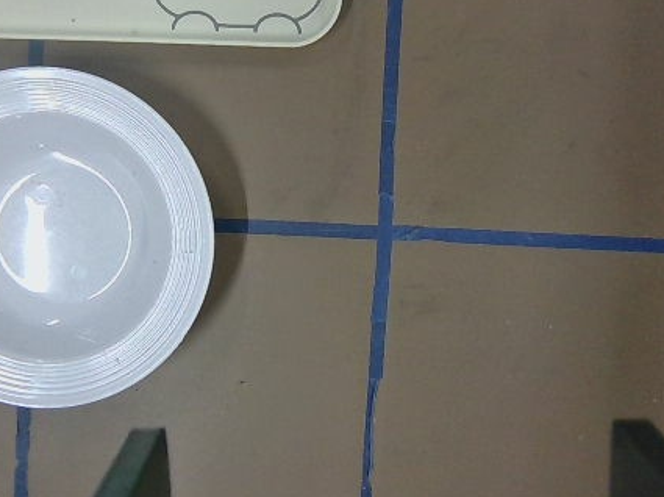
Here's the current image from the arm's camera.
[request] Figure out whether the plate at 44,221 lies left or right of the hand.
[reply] left
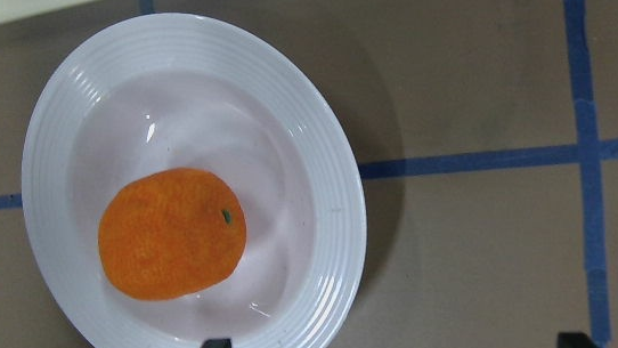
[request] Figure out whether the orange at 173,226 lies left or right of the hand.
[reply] left
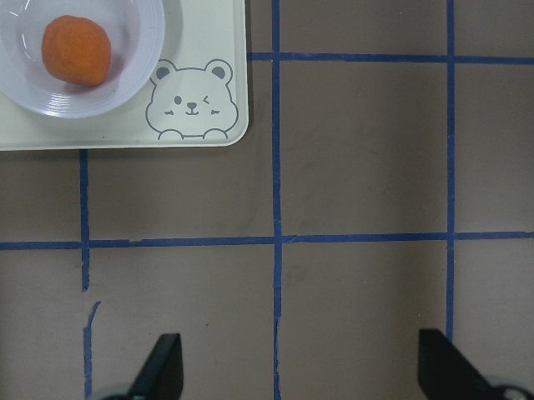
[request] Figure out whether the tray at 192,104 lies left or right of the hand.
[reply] left
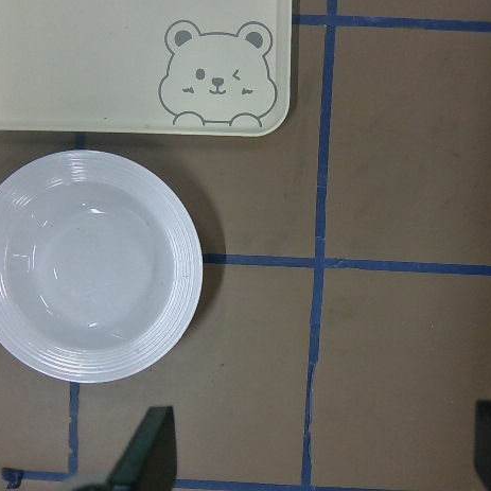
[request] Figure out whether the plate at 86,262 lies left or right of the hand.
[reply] left
